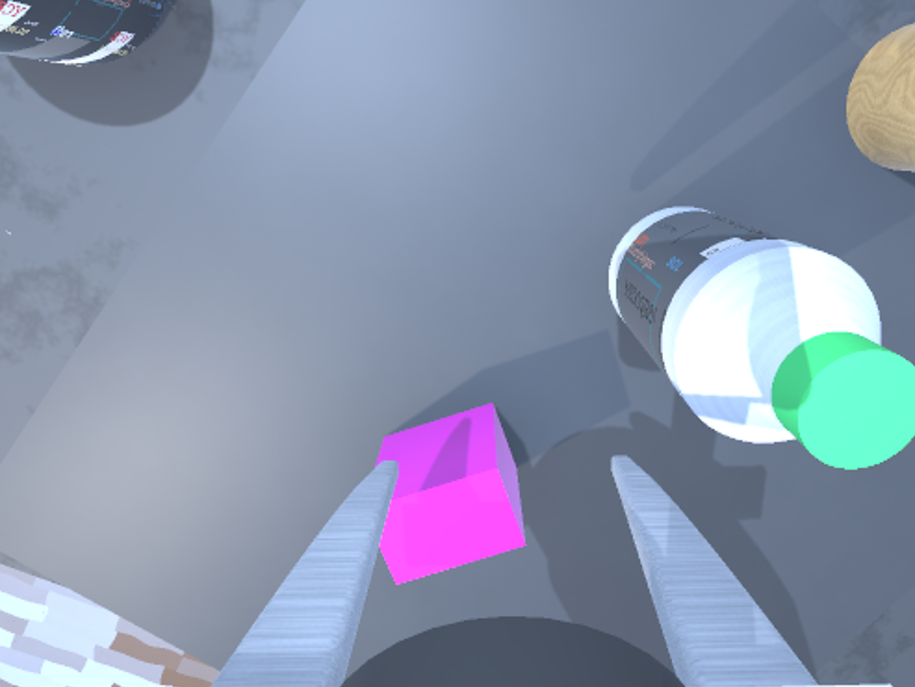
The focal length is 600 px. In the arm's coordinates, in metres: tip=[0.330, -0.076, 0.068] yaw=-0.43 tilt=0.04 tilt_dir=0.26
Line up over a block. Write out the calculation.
Block: pixel (450, 494)
Going straight down, the gripper lands at: (494, 346)
Gap right in the picture: about -0.019 m
Gap up in the picture: about -0.037 m
Picture right, in the arm's axes = (cos(yaw), sin(yaw)) = (cos(-0.43), sin(-0.43)) = (0.909, -0.417)
Picture up, in the arm's axes = (-sin(yaw), cos(yaw)) = (0.417, 0.909)
Move = gap right * picture right + gap up * picture up = -0.019 * (0.909, -0.417) + (-0.037) * (0.417, 0.909) = (-0.033, -0.026) m
New position = tip + move = (0.330, -0.076) + (-0.033, -0.026) = (0.297, -0.102) m
Length of the move = sqrt((-0.033)^2 + (-0.026)^2) = 0.042 m
Lined up before moving (within 0.02 m)? 0.042 >= 0.02, so no
